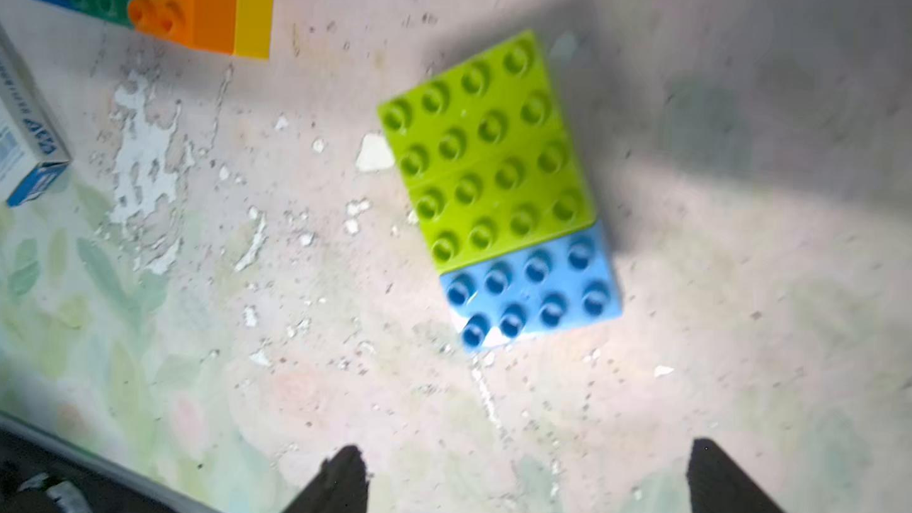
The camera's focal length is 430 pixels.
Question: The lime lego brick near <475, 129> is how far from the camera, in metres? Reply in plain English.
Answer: In this image, the depth of the lime lego brick near <475, 129> is roughly 0.148 metres.

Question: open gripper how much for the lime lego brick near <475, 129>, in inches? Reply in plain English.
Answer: The lime lego brick near <475, 129> has a width of 2.4 inches.

